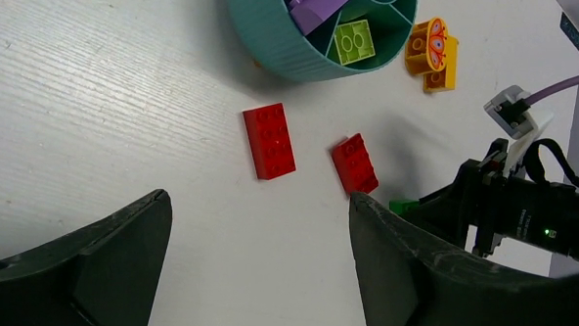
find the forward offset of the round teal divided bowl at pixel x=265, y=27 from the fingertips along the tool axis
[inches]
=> 6.7 in
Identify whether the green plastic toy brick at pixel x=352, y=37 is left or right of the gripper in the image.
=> right
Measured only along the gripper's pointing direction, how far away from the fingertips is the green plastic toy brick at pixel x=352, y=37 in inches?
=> 7.8 in
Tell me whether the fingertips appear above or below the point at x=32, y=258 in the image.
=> above
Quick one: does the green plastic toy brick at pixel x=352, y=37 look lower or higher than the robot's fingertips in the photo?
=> higher
